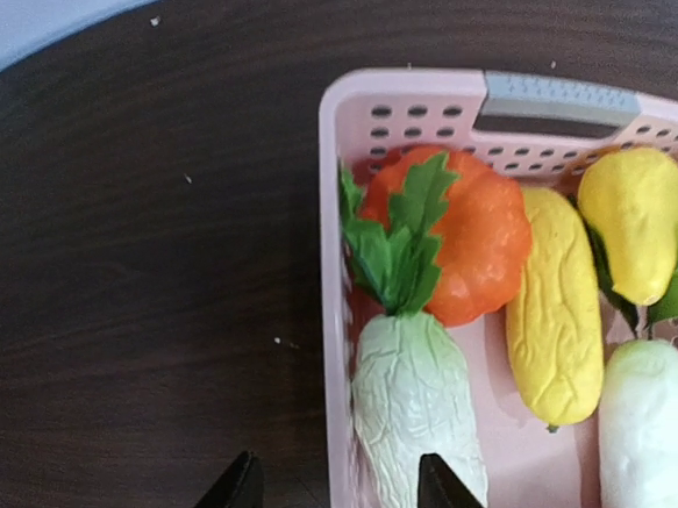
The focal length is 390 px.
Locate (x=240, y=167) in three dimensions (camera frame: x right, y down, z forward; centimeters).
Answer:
(-5.8, -5.1, 22.4)

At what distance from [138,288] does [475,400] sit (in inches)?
7.87

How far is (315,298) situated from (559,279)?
0.403 feet

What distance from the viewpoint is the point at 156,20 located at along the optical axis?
0.26 m

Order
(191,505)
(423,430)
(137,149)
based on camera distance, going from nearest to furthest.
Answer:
(423,430)
(191,505)
(137,149)

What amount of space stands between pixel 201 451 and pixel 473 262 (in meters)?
0.17

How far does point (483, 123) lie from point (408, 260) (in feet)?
0.24

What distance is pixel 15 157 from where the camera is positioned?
0.781 feet

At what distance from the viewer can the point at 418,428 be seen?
4.97 inches

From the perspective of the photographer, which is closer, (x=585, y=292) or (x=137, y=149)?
(x=585, y=292)

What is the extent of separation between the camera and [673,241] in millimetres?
132

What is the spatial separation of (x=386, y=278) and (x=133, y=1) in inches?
13.19

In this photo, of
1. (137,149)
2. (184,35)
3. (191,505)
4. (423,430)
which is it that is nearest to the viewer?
(423,430)

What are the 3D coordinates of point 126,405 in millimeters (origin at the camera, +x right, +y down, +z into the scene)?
(-126, 88, 196)

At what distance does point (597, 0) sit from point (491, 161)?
0.26 m

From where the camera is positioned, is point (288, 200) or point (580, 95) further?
point (288, 200)

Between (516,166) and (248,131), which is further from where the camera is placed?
(248,131)

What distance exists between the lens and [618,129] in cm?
14.8

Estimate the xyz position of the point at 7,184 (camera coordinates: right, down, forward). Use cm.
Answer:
(-26.5, -5.9, 23.3)

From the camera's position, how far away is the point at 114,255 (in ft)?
0.71

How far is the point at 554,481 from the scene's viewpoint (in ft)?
0.57

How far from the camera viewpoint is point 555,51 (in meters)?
0.24

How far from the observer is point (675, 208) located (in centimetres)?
13.2
